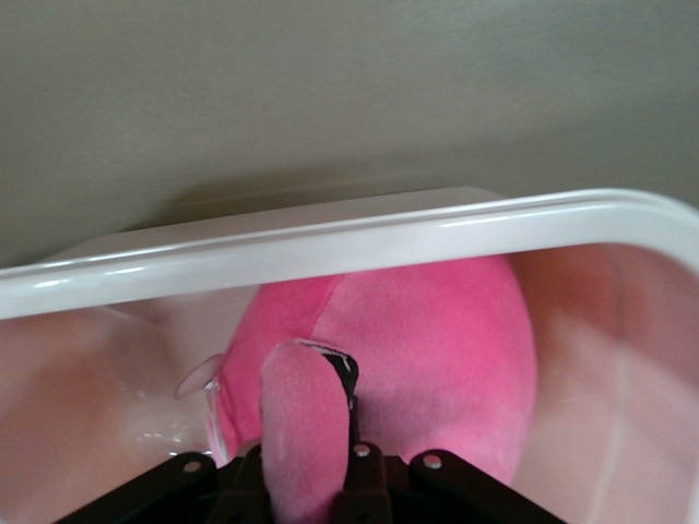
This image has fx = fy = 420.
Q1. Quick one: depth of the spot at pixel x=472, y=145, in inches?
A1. 9.5 in

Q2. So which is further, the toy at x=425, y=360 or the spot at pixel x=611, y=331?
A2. the spot at pixel x=611, y=331

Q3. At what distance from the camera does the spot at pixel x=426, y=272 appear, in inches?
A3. 6.8 in

